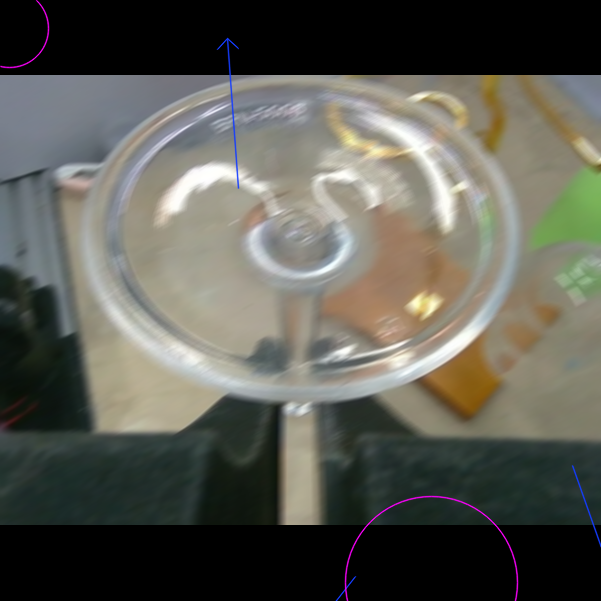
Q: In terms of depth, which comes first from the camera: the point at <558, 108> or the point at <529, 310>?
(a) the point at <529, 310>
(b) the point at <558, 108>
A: (a) the point at <529, 310>
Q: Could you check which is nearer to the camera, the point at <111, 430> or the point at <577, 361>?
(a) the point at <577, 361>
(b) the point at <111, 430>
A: (a) the point at <577, 361>
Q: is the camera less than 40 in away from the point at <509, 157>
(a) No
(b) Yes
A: (b) Yes
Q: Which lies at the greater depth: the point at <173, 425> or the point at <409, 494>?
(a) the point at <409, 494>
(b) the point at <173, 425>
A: (b) the point at <173, 425>
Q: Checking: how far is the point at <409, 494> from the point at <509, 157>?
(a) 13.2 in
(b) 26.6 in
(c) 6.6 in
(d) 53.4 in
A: (b) 26.6 in
